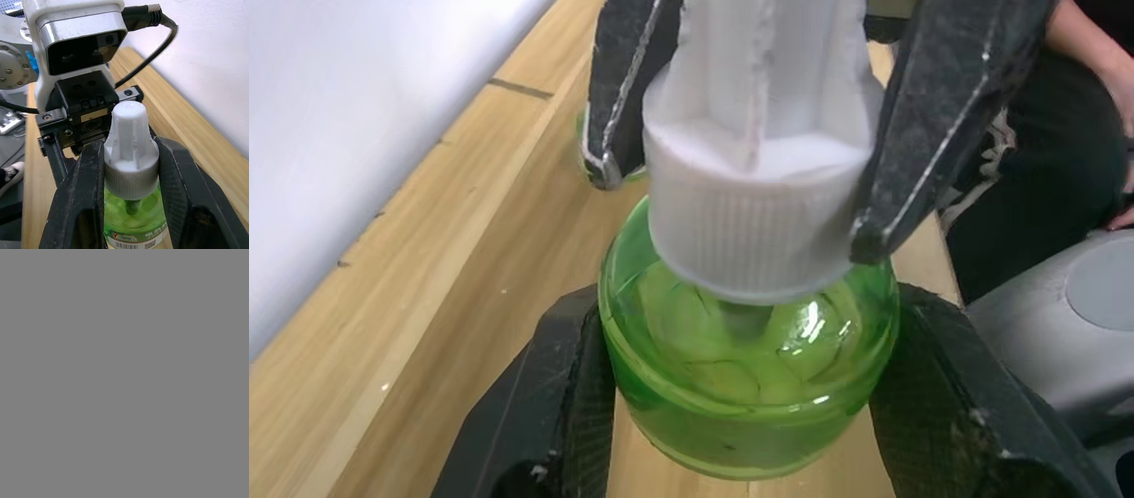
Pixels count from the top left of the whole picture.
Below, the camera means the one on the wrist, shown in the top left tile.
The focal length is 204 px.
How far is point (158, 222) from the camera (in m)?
0.108
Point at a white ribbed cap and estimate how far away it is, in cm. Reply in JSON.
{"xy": [128, 145], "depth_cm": 8.3}
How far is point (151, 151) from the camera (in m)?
0.088
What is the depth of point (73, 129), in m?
0.141
